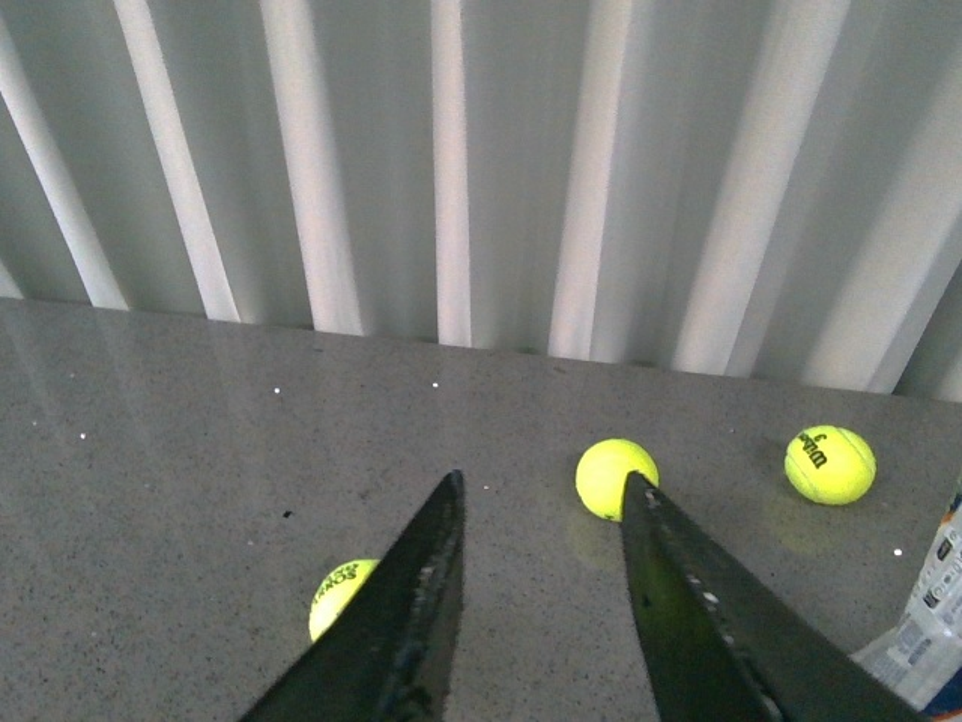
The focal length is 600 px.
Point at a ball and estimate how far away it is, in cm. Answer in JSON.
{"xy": [830, 462], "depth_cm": 49.3}
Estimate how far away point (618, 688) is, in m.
0.381
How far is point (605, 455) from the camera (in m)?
0.481
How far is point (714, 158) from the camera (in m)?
0.563
